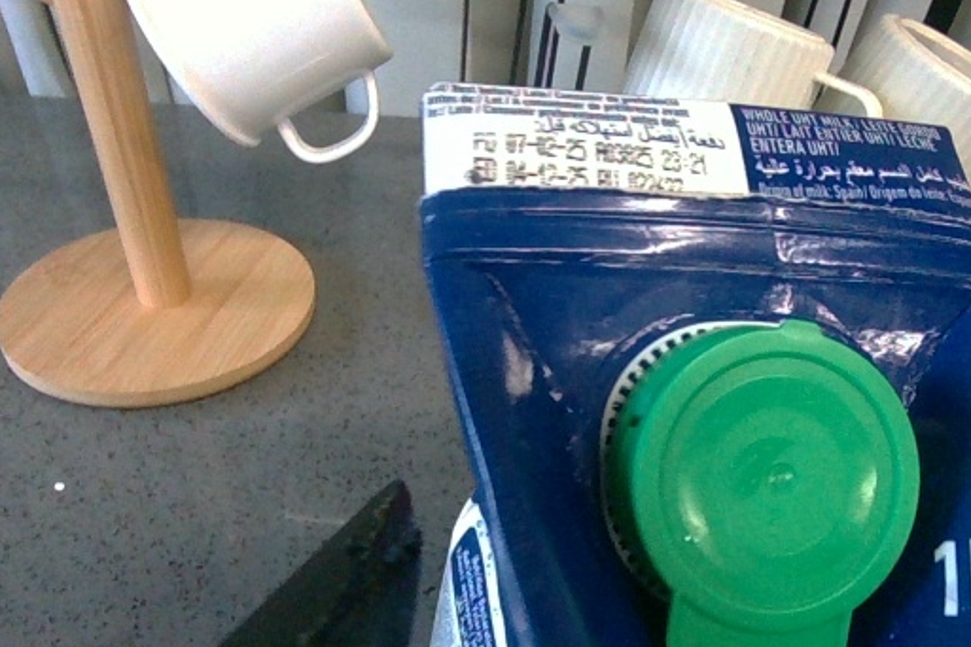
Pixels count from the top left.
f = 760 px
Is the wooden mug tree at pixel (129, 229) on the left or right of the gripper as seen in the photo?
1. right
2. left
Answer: 2
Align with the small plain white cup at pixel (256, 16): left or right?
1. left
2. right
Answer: 1
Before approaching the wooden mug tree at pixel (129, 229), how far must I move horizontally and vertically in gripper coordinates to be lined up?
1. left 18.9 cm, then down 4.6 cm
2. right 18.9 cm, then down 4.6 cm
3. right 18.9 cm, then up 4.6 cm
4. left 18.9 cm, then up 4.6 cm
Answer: 1
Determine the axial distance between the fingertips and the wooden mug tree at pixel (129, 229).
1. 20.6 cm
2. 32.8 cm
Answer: 1
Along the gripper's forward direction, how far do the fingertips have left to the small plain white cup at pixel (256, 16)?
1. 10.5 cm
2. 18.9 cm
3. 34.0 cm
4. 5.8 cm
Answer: 2
